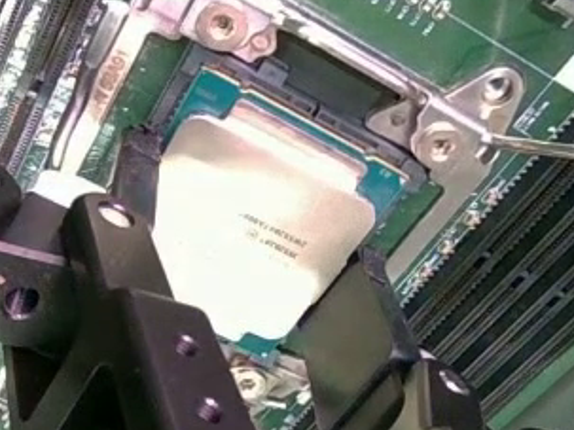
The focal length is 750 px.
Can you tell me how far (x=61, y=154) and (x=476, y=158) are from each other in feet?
0.260

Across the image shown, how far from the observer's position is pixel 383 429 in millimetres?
119

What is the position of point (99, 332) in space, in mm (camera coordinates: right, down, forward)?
(-23, 14, 88)

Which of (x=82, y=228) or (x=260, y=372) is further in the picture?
(x=260, y=372)

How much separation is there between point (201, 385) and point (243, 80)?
2.76 inches

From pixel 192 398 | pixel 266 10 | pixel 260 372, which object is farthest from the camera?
pixel 260 372

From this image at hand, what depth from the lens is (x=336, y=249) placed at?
151mm

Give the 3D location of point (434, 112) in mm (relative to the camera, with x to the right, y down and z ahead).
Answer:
(26, -18, 140)

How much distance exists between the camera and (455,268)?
0.536 ft

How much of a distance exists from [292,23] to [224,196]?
34 mm

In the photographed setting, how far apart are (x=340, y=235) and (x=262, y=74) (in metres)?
0.035

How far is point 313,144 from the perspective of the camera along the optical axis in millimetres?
140

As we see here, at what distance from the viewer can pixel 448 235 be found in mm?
160

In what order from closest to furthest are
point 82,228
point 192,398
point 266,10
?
point 192,398
point 82,228
point 266,10

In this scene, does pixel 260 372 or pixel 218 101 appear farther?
pixel 260 372

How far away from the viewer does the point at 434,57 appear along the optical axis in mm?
140

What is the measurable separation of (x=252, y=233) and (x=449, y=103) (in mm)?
43

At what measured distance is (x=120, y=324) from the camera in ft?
0.273

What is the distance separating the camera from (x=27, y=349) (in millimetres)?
105

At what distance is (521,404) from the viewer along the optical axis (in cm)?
18.6

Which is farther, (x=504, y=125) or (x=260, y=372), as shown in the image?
(x=260, y=372)

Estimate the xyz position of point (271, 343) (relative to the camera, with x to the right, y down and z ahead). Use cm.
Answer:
(-0.4, 2.8, 16.3)
